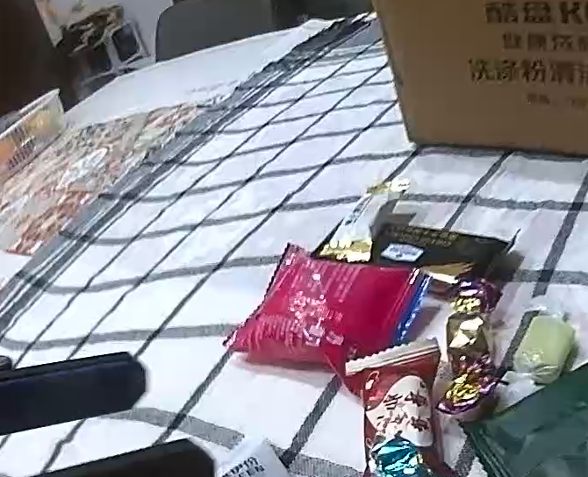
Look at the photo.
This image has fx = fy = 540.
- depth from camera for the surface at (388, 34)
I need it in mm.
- About 295mm.
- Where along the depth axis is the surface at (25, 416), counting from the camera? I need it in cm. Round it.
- About 14cm.
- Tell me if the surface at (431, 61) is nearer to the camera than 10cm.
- No.
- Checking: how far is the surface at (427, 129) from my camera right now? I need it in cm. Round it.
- About 32cm.
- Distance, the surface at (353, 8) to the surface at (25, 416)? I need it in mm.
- About 1863mm.
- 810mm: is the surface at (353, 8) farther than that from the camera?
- Yes.
